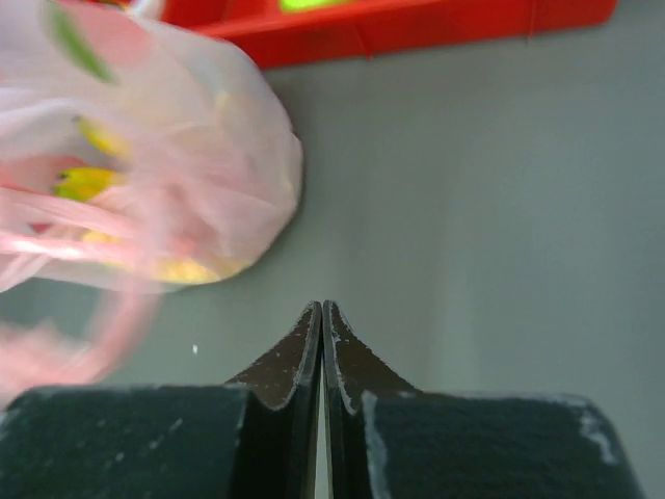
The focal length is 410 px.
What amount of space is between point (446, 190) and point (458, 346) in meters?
0.128

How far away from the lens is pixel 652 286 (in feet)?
0.907

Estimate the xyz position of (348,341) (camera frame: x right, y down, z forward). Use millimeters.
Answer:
(4, 22, 103)

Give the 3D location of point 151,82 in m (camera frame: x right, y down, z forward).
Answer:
(-0.122, -0.114, 0.271)

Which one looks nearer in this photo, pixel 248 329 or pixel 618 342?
pixel 618 342

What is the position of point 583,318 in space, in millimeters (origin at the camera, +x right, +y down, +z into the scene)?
(178, 47, 287)

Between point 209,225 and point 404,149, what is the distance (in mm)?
183

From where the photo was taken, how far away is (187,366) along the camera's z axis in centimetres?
40.1

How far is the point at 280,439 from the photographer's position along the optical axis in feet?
0.158

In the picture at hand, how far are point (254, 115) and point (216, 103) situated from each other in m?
0.036

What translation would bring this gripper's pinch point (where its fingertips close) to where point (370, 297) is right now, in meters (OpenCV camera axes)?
(0.036, 0.018, 0.198)

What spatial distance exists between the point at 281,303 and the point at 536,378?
21.7 cm

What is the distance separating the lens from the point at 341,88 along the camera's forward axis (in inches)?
16.00

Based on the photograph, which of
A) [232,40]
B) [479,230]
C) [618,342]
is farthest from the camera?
[232,40]

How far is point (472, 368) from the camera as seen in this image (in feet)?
1.004

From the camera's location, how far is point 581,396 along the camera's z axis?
0.909 ft

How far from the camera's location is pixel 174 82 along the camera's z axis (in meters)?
0.281

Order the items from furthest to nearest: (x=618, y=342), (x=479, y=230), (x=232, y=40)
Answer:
(x=232, y=40) → (x=479, y=230) → (x=618, y=342)

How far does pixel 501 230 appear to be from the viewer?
320 mm

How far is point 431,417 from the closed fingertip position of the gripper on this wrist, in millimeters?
117

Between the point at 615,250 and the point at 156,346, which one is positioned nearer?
the point at 615,250

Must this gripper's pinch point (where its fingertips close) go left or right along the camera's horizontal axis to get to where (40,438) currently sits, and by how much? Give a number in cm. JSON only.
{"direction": "left", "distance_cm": 1.9}

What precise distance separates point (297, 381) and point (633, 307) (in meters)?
0.293

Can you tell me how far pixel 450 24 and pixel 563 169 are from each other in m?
0.158

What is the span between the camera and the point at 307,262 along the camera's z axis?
1.236 ft

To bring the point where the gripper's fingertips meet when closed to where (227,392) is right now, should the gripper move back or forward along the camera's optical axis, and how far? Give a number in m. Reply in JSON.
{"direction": "back", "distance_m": 0.115}

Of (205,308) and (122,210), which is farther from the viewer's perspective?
(205,308)
